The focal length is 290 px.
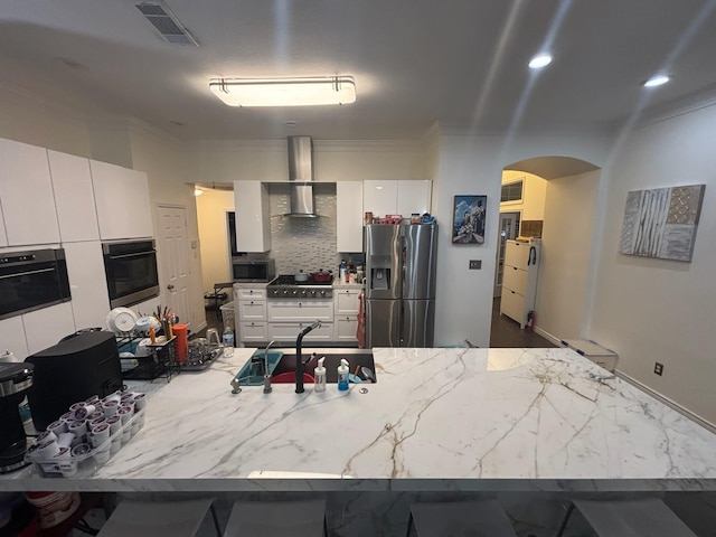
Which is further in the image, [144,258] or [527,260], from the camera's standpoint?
[527,260]

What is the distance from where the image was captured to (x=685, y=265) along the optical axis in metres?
2.52

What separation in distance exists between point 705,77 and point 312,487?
3714 mm

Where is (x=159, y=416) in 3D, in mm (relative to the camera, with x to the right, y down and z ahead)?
(-859, 642, 1257)

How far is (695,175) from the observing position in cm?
248

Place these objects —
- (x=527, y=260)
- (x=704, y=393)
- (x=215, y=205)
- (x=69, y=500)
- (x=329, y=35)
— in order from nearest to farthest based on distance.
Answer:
(x=69, y=500) < (x=329, y=35) < (x=704, y=393) < (x=527, y=260) < (x=215, y=205)

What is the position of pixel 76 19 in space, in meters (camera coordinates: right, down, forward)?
(-1.55, -1.37, 1.60)

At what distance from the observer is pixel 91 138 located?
318 cm

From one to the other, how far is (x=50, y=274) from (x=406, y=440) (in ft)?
8.93

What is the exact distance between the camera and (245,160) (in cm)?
407

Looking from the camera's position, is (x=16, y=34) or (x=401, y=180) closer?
(x=16, y=34)

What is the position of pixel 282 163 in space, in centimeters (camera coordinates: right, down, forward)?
(-106, -146, 406)

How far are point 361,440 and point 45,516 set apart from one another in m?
1.32

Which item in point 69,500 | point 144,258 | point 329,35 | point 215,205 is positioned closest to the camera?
point 69,500

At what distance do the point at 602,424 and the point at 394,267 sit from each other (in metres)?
2.30

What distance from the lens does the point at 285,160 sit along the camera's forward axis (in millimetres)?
4051

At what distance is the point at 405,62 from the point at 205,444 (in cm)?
248

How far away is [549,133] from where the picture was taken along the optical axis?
129 inches

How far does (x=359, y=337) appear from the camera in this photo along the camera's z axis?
11.9 feet

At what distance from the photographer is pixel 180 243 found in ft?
13.0

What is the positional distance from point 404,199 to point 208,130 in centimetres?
257

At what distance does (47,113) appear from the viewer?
2756 mm

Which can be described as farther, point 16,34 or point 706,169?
point 706,169
